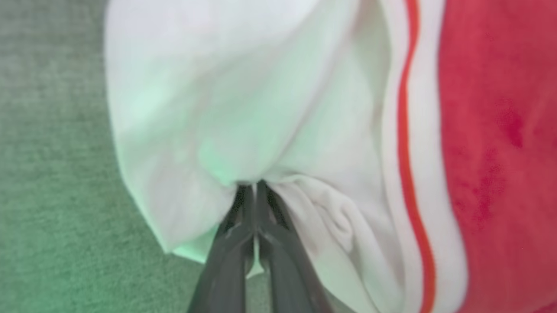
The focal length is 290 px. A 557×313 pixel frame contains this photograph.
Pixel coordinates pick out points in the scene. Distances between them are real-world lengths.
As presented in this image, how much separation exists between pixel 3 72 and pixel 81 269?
0.160 ft

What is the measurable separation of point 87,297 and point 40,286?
0.038 ft

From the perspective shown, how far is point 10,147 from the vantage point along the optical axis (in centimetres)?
5.4

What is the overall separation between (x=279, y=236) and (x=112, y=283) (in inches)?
1.84

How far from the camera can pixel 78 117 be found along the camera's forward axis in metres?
0.059

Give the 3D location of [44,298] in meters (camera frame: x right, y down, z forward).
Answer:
(-0.058, 0.035, 0.068)

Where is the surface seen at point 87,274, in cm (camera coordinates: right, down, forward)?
(-4.8, 3.0, 7.2)

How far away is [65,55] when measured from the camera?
0.175 ft

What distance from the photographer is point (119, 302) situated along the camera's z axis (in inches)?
3.11

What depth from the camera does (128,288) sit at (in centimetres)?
7.9

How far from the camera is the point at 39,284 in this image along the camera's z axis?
0.218 ft

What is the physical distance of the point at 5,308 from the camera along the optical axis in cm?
6.5

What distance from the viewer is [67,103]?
5.7 centimetres

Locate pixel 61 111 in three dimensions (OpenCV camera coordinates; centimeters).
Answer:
(-4.5, -0.9, 5.7)

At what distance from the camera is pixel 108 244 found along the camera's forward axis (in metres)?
0.073

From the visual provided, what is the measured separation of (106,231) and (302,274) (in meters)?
0.050
